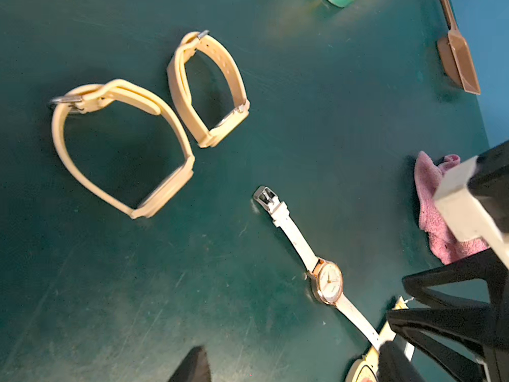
How far ahead, along the approach direction, is the white-strapped watch near (323, 269) from the gripper fingers?
Answer: roughly 13.1 cm
In this wrist-cam shot, is the white-strapped watch near (323, 269) right of the fingers?
Answer: yes
